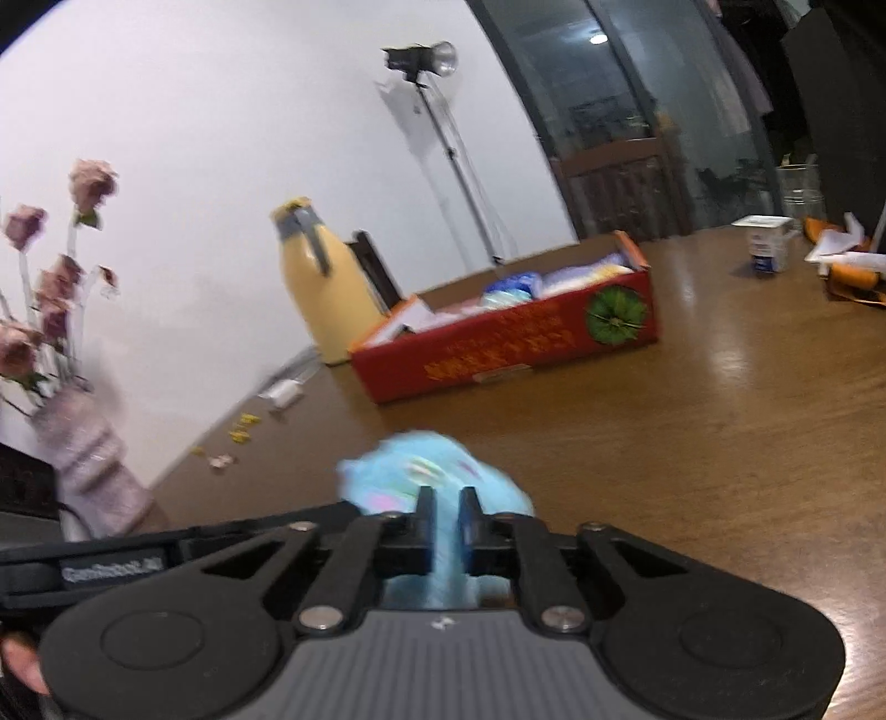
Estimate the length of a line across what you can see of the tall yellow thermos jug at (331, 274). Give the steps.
Real size ≈ 13.8 cm
Edges: (289, 295), (358, 261)
Size in pixels = √((358 - 289)² + (295 - 261)²) = 77 px
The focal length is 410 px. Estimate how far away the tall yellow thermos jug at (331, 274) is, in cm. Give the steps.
Depth = focal length × real size / size in pixels = 410 × 13.8 / 77 = 73.5 cm
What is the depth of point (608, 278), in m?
0.325
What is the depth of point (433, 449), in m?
0.162
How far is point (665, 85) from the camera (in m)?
1.350
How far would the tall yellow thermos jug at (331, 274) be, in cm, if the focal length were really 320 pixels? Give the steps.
Depth = focal length × real size / size in pixels = 320 × 13.8 / 77 = 57.4 cm
